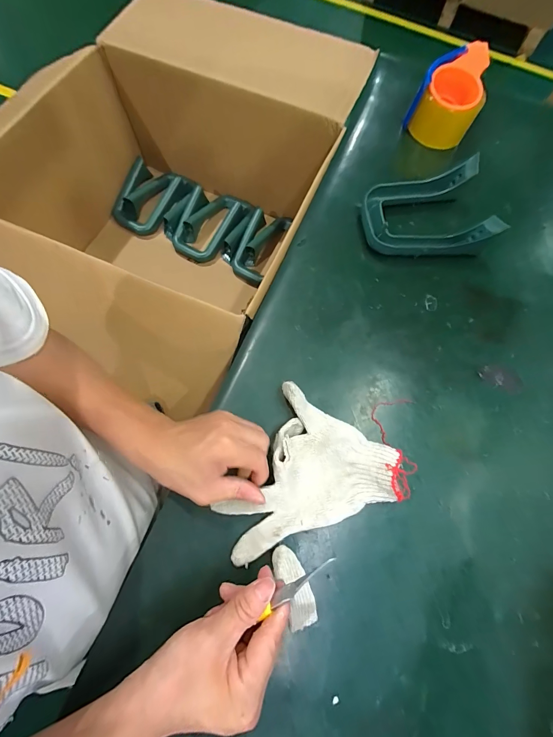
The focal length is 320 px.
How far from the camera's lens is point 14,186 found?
61.7 centimetres

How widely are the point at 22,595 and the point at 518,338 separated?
553 millimetres

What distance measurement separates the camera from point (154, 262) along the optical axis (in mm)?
758

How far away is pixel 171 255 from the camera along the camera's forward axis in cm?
75.3

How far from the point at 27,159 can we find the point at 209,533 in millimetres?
721

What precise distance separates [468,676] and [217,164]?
873 mm

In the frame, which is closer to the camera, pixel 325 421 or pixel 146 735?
pixel 146 735

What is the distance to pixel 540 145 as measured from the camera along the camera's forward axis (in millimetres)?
501

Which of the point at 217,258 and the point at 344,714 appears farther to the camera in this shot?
the point at 217,258

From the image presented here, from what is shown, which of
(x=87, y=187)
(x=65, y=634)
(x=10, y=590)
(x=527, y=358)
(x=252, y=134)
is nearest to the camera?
(x=10, y=590)

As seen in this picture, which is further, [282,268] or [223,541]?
[282,268]

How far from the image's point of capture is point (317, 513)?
0.332 m

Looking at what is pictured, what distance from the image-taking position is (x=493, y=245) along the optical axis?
0.451 meters

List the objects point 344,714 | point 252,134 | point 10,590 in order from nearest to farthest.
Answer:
point 10,590 → point 344,714 → point 252,134

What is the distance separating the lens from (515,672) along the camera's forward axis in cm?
30.0

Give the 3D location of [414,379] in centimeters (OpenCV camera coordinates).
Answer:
(17.0, 1.3, 39.3)

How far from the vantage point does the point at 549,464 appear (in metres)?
0.361

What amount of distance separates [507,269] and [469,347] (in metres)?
0.138

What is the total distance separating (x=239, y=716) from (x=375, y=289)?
1.420 ft

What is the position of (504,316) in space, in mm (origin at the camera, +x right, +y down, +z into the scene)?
(300, -68, 420)

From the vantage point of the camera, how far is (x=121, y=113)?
0.635 metres

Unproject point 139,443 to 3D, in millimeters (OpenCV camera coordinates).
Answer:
(-125, 68, 291)

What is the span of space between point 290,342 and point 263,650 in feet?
0.979
